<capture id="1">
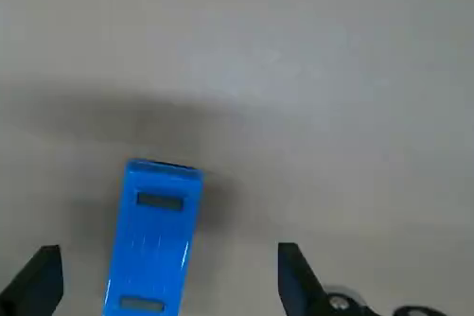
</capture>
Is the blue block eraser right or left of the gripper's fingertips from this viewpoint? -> left
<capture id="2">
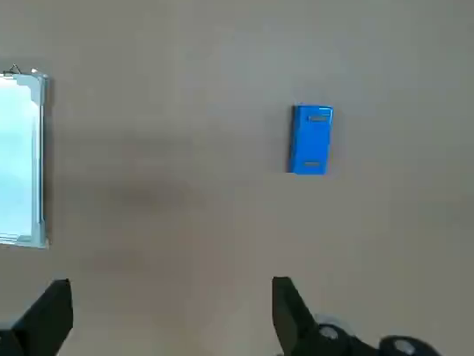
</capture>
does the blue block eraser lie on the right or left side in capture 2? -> right
